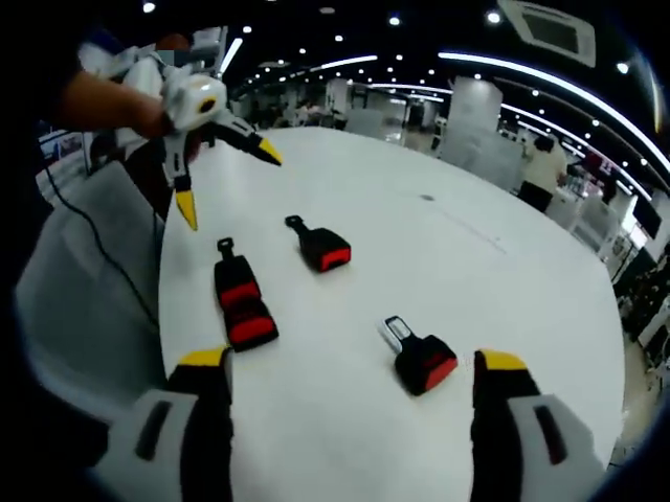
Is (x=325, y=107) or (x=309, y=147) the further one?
(x=325, y=107)

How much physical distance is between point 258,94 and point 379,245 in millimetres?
7260

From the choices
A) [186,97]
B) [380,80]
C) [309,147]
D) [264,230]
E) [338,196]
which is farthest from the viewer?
[380,80]

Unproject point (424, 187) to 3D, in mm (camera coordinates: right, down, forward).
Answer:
(249, -208, 620)

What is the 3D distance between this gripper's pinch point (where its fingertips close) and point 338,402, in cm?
7.8

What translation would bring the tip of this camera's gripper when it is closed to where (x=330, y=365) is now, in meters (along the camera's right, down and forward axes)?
(-0.016, 0.042, 0.067)

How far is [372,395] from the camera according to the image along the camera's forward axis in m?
0.17

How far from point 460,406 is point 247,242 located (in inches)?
14.26

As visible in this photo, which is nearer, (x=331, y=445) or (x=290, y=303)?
(x=331, y=445)

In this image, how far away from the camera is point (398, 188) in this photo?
576 millimetres

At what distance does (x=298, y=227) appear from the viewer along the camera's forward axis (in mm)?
364

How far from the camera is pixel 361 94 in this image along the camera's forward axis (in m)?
4.92

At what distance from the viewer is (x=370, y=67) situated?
4.49 meters

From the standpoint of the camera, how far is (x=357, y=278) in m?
0.29

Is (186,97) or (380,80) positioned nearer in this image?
(186,97)

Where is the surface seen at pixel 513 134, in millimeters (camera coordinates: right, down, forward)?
(3867, -2761, 3311)

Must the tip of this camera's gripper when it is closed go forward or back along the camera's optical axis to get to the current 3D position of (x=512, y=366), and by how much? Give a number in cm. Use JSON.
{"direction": "back", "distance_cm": 5.3}

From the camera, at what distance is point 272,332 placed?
19.7 cm

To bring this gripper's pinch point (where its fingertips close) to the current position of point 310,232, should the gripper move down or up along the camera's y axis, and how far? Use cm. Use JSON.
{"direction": "up", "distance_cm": 9.7}

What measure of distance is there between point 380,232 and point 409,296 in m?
0.15

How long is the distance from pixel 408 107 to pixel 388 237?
5878 mm

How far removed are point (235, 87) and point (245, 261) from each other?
7.32 meters

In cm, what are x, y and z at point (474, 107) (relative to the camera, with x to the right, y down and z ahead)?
(291.9, -329.7, 341.5)

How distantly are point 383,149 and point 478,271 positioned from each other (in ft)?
3.15

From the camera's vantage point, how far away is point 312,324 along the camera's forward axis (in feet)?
0.75

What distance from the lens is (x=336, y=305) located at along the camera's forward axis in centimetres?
25.1

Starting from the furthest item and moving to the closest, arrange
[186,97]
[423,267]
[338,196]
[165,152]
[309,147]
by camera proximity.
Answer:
[309,147] → [338,196] → [423,267] → [165,152] → [186,97]
